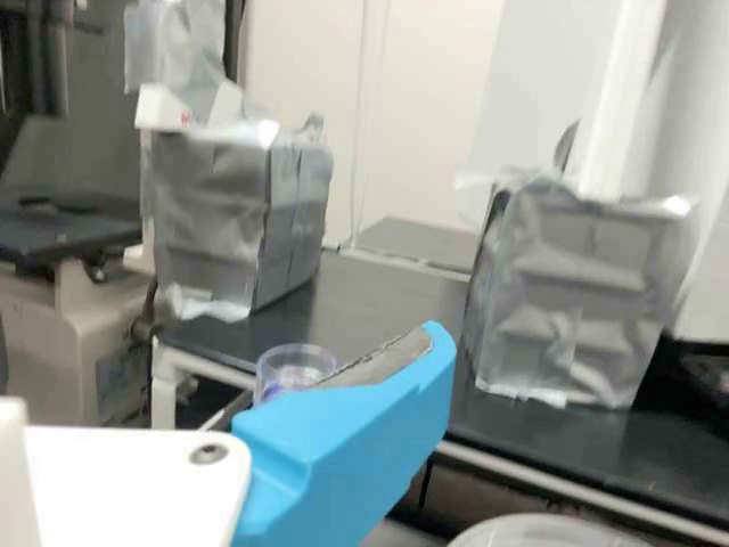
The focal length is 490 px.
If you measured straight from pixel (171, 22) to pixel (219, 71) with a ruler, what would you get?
~0.045 metres

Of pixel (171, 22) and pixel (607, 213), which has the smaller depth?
Pixel (607, 213)

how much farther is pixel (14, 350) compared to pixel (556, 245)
~0.153 metres

